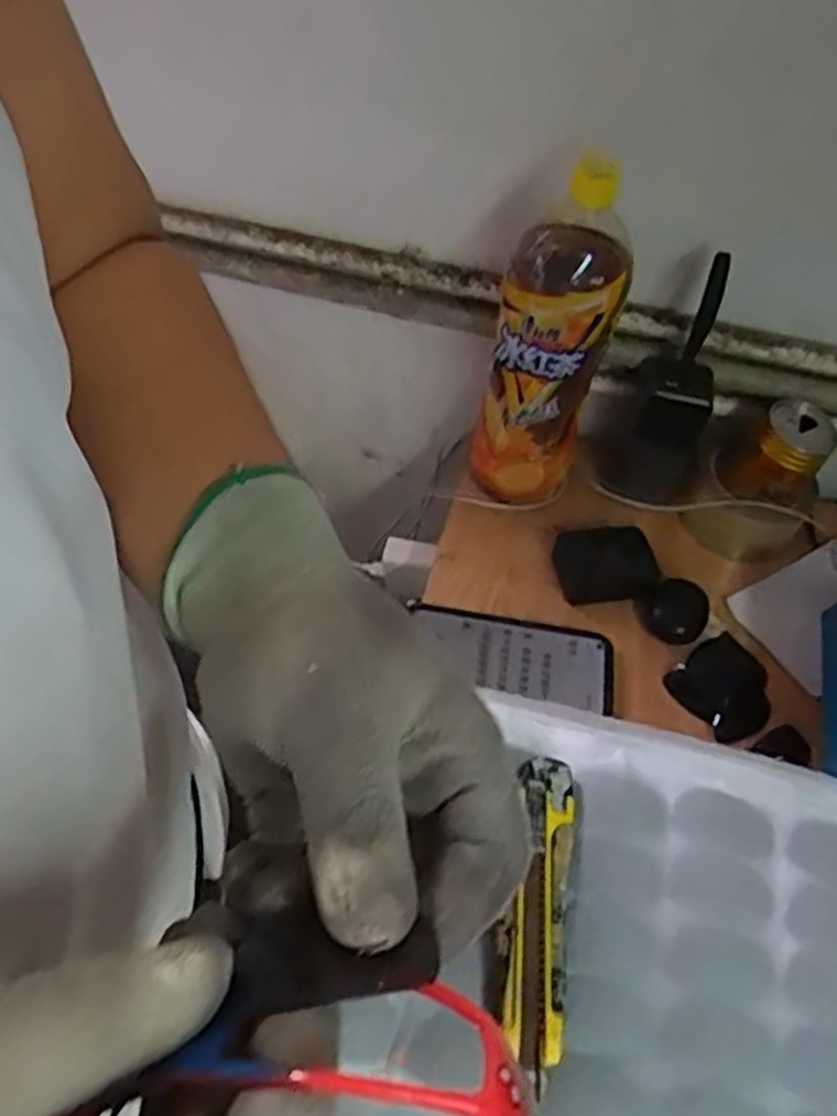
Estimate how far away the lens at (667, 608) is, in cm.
68.4
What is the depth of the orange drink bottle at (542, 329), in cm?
65.9
